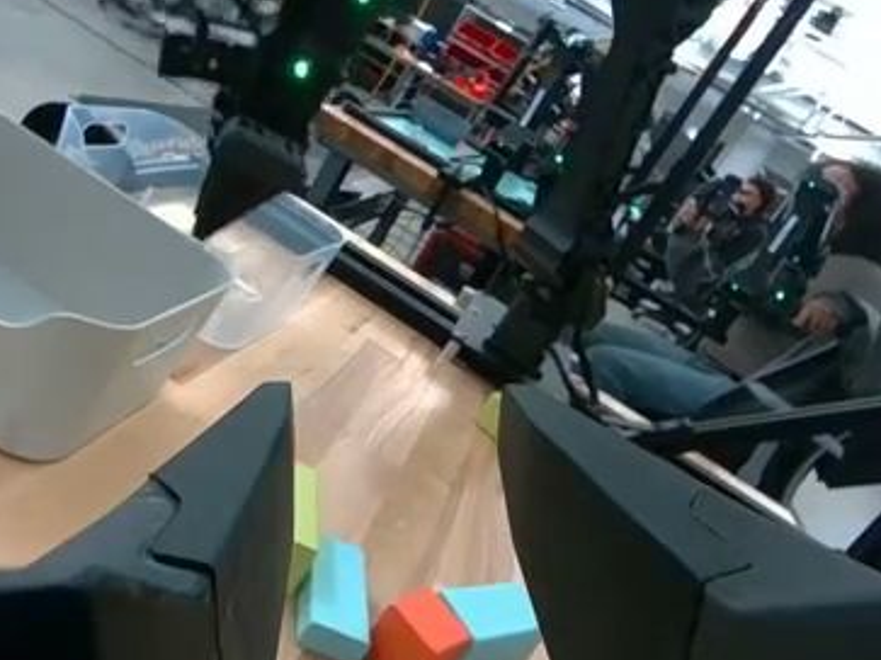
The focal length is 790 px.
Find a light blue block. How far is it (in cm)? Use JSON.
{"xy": [331, 605], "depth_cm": 34.2}
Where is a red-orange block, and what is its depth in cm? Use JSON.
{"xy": [418, 632], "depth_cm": 33.2}
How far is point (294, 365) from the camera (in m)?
0.566
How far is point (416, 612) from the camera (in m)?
0.341
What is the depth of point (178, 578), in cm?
5.9
